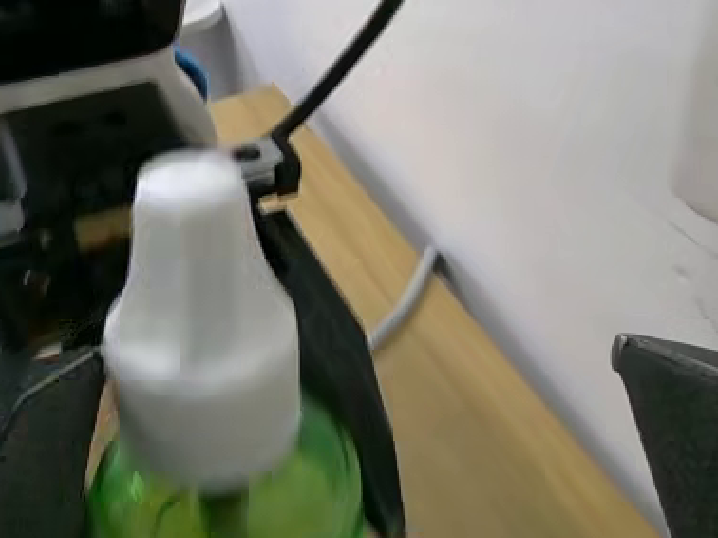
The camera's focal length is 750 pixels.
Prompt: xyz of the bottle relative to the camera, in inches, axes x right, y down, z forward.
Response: [-0.4, 1.2, 4.1]

